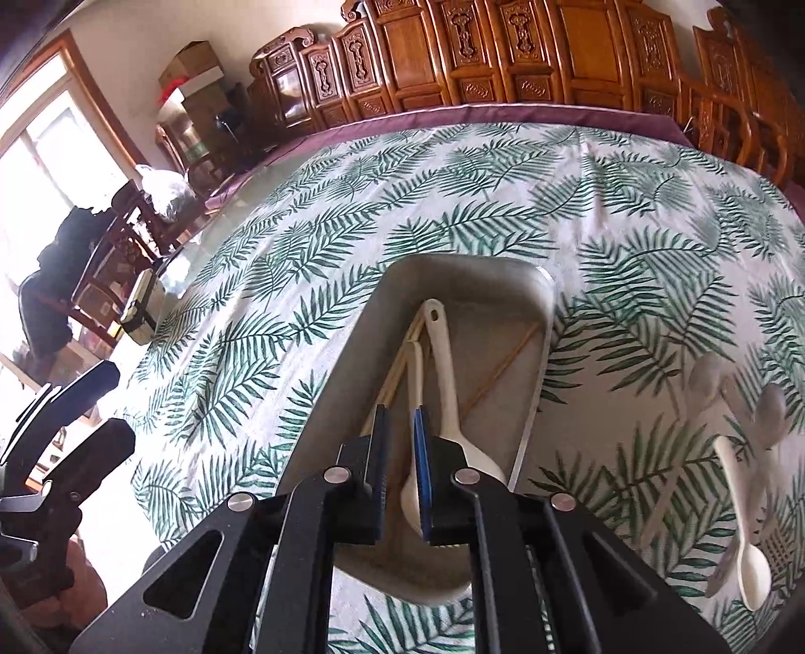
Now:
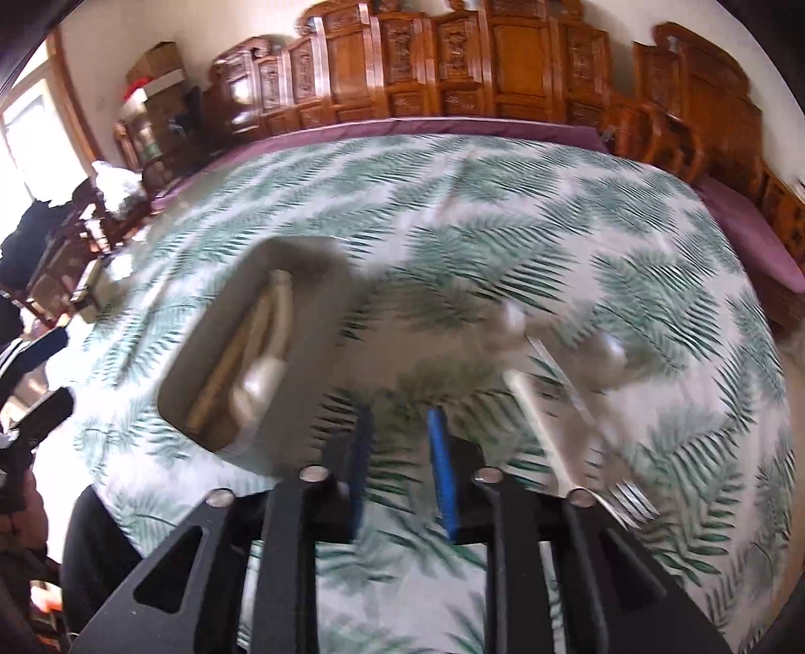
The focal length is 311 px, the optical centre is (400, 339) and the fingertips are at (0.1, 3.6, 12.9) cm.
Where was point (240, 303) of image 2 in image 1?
[378, 343]
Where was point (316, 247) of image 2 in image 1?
[493, 271]
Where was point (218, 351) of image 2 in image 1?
[360, 410]
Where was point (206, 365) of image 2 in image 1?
[346, 428]
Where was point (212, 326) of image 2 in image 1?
[352, 373]
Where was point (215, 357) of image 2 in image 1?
[356, 418]
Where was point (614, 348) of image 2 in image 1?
[782, 404]
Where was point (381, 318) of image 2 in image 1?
[579, 371]
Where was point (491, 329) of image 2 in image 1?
[688, 384]
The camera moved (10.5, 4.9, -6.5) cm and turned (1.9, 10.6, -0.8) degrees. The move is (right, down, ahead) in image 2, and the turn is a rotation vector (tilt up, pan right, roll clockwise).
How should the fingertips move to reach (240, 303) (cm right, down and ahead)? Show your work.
Match in image 1: (378, 343)
Lens distortion: too large to triangulate
Depth ≈ 28.7 cm
Right of the camera ≈ -16.4 cm
Down from the camera ≈ -3.7 cm
From the fingertips = (right, down, depth) − fingertips = (-16.4, -3.7, 28.7) − (0.1, 3.6, 12.9) = (-16.5, -7.3, 15.8) cm
Between the fingers? no
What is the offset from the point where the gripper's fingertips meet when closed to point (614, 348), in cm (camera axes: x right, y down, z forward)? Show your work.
Match in image 1: (782, 404)
Lens distortion: too large to triangulate
Depth ≈ 20.0 cm
Right of the camera ≈ 16.6 cm
Down from the camera ≈ 0.7 cm
From the fingertips = (right, down, depth) − fingertips = (16.6, 0.7, 20.0) − (0.1, 3.6, 12.9) = (16.5, -2.9, 7.1) cm
Between the fingers? no
